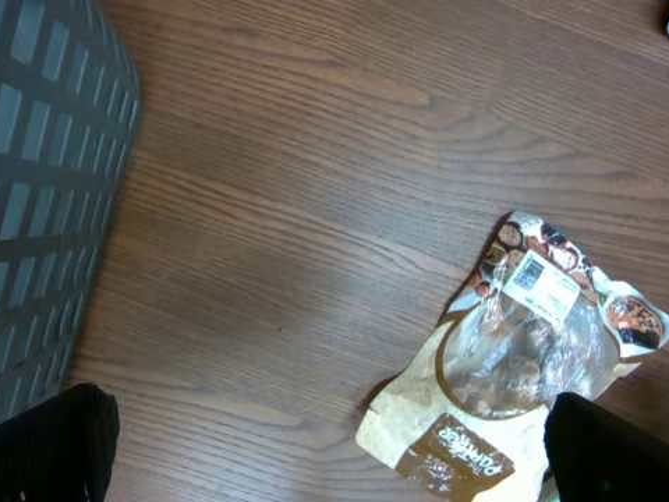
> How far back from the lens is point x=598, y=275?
Approximately 35.5 cm
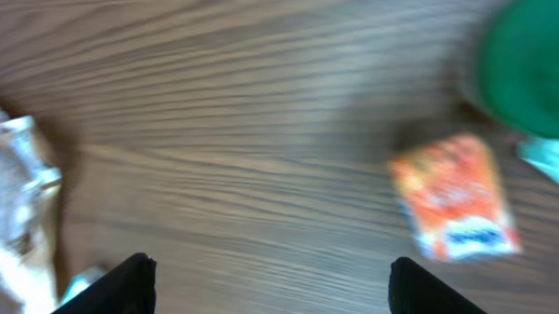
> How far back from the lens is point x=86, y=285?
Approximately 33.1 cm
